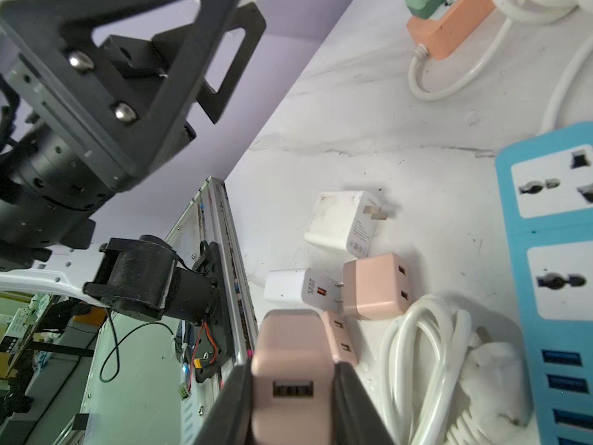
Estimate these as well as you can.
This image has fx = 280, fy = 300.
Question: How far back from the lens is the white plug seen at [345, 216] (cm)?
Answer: 24.9cm

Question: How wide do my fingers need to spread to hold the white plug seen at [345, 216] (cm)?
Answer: 6.1cm

